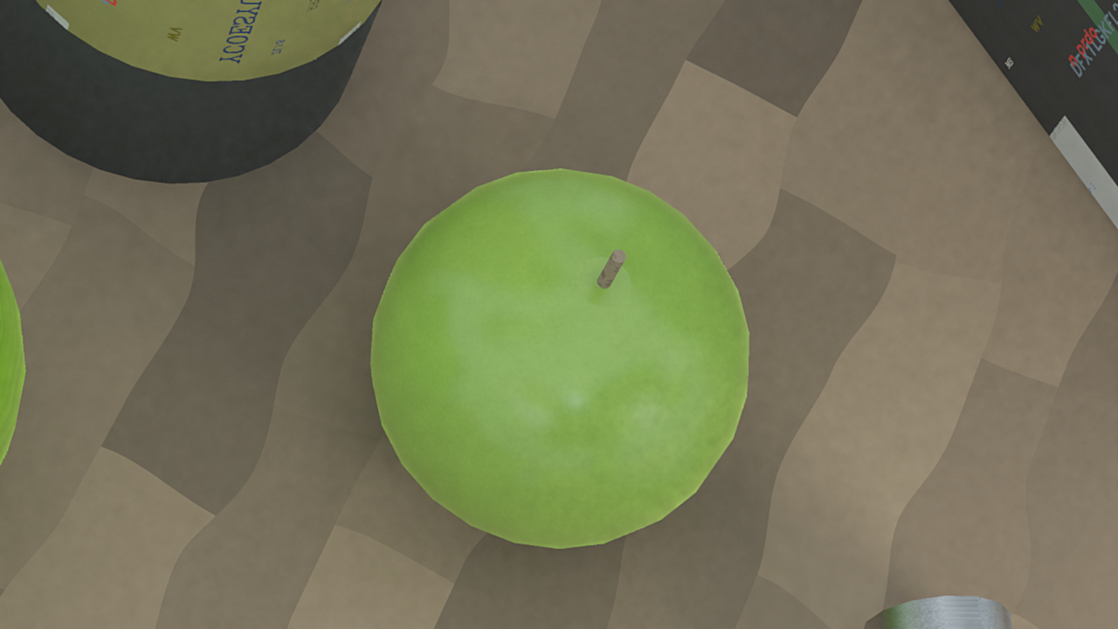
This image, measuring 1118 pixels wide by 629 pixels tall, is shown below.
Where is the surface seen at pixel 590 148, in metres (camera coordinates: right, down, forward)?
(0.006, -0.032, 0.813)

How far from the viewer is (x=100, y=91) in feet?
2.500

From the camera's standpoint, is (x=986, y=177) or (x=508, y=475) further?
(x=986, y=177)

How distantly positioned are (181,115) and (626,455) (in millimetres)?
105

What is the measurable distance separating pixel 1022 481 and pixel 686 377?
10.0cm

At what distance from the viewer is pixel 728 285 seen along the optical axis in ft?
2.455

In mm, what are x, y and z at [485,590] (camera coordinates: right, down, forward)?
(-13, 50, 768)

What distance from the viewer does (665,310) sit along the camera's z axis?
0.732 metres

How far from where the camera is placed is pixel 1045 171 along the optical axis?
2.744 ft

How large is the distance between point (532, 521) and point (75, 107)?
115 mm

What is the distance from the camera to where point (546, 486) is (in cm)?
73.1

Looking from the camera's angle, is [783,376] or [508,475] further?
[783,376]

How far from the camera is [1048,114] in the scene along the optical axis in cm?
83.6

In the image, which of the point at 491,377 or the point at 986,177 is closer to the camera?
the point at 491,377

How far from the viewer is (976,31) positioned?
0.844 m

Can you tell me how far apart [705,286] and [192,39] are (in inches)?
3.89

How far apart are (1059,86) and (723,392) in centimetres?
12.6

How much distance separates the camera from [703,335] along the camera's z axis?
2.414 ft

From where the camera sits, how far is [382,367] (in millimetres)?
745

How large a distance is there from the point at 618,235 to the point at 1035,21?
0.129 m

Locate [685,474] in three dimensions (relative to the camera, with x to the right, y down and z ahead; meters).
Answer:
(0.022, 0.028, 0.741)
